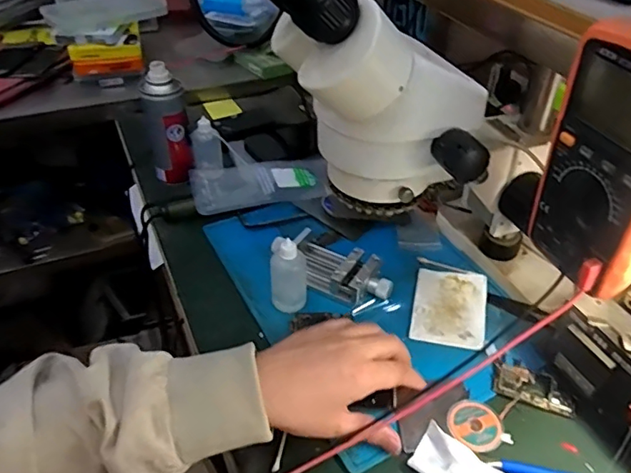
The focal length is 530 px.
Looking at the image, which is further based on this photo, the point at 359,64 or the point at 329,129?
the point at 329,129

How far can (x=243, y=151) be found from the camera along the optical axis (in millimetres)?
773

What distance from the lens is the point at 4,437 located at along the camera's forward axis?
1.165ft

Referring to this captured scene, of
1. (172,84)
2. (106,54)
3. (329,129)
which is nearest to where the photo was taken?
(329,129)

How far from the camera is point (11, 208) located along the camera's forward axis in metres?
1.054

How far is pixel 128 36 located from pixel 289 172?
1.333 feet

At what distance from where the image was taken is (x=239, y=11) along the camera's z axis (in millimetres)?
906

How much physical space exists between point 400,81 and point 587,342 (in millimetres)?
268

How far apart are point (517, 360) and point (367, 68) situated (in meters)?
0.319

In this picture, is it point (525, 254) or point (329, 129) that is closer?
point (329, 129)

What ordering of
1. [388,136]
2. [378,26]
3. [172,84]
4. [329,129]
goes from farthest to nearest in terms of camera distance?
[172,84], [329,129], [388,136], [378,26]

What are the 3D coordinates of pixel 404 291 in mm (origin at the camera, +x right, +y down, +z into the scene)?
(96, 58, 559)

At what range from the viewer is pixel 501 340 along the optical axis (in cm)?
50.0

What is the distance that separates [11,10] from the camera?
3.358 ft

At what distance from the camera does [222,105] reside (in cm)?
92.4

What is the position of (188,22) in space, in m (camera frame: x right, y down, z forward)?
(-0.244, -0.413, 1.040)

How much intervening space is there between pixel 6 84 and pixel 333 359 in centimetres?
75.0

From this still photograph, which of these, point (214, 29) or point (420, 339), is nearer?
point (420, 339)

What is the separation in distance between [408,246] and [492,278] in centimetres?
10.4

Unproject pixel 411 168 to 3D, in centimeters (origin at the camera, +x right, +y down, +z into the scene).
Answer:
(7.4, -5.3, 40.5)

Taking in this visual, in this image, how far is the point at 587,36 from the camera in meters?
0.307

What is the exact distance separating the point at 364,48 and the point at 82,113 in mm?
685

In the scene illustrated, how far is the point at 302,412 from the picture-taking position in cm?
39.2
